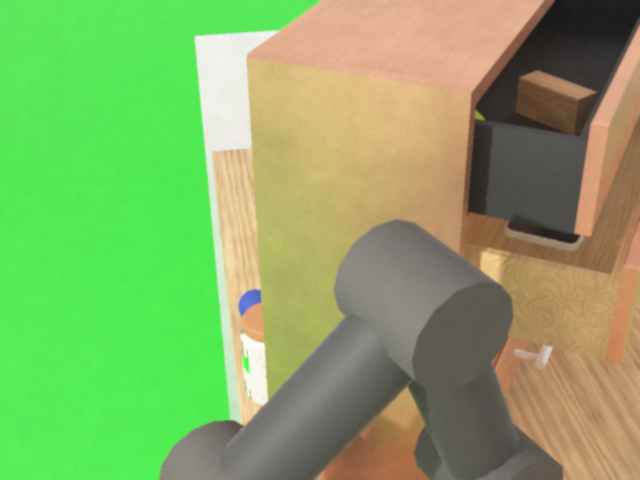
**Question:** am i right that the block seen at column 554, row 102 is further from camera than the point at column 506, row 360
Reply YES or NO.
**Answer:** NO

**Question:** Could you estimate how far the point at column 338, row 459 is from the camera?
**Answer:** about 89.9 centimeters

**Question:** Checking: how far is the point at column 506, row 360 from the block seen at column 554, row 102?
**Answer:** about 28.9 centimeters

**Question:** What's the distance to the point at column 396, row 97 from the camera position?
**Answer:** about 67.4 centimeters

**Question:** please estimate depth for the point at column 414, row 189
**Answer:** about 70.7 centimeters

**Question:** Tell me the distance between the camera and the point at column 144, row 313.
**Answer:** about 233.6 centimeters

